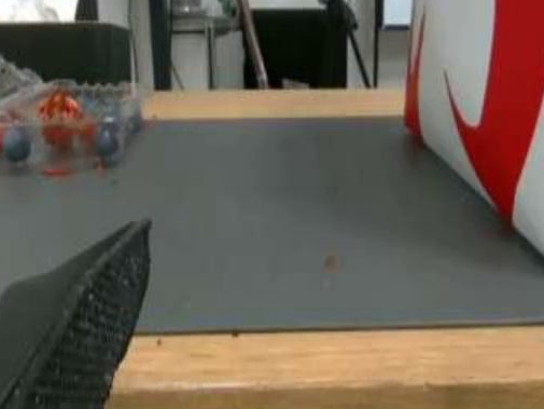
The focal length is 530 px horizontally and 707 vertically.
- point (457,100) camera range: 313 mm
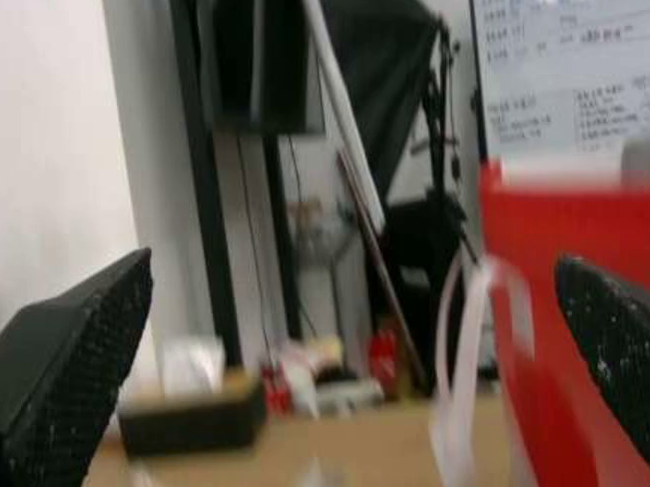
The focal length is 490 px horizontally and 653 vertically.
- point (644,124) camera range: 2250 mm
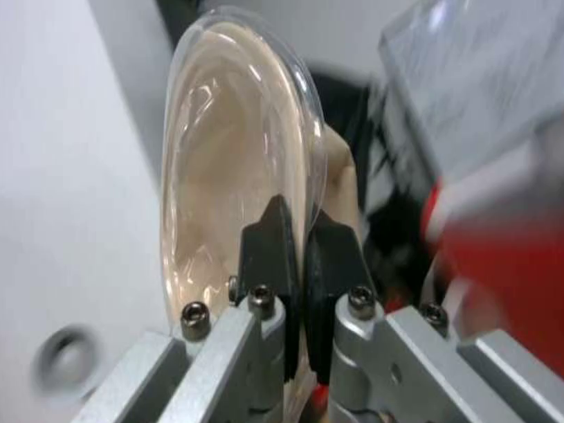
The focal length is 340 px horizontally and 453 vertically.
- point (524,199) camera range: 401 mm
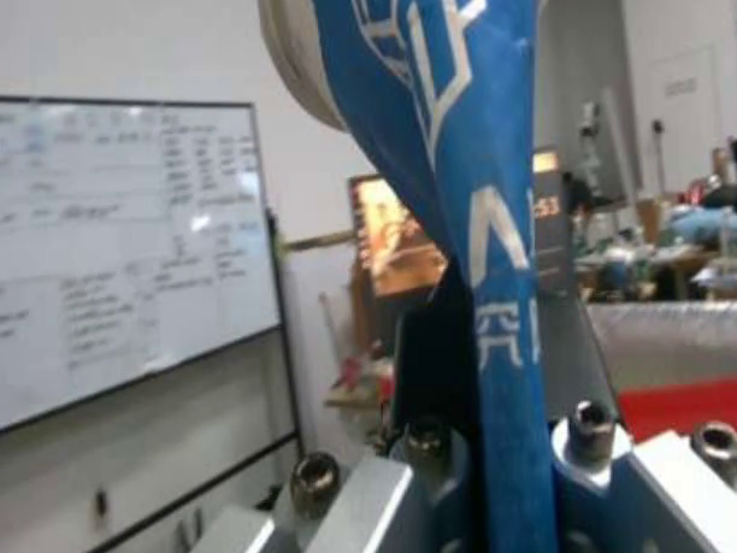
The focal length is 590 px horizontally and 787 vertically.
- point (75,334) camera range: 2294 mm
